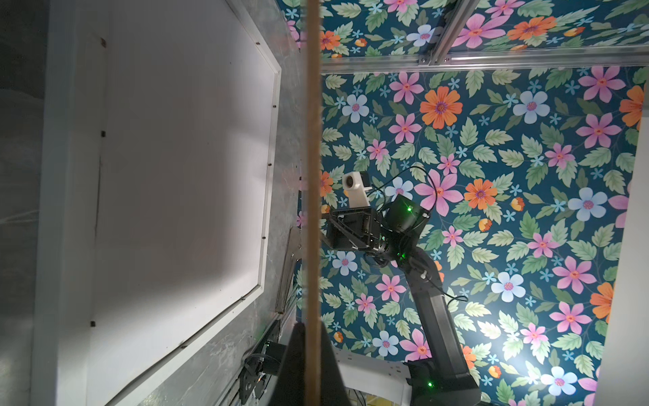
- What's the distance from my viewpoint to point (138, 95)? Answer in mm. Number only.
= 189
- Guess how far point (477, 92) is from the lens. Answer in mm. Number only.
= 684
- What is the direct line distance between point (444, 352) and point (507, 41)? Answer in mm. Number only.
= 733
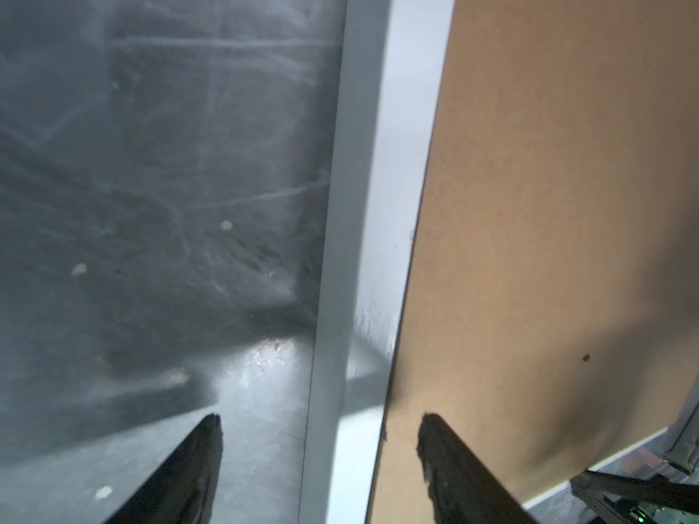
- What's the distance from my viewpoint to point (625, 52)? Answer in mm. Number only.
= 107
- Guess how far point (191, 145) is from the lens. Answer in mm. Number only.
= 77
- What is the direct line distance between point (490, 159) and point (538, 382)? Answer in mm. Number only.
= 108
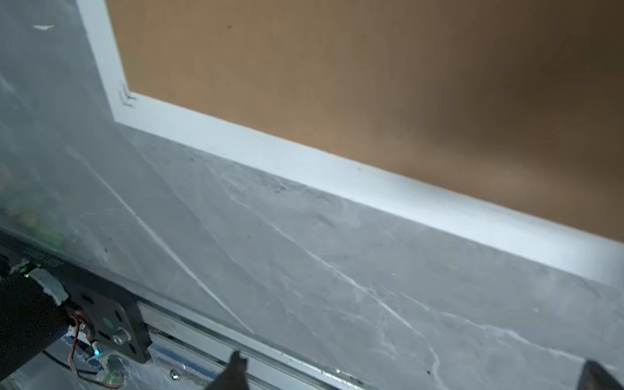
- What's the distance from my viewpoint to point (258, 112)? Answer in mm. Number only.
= 168
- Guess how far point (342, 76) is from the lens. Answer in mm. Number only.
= 133
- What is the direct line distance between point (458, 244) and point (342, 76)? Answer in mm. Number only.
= 76
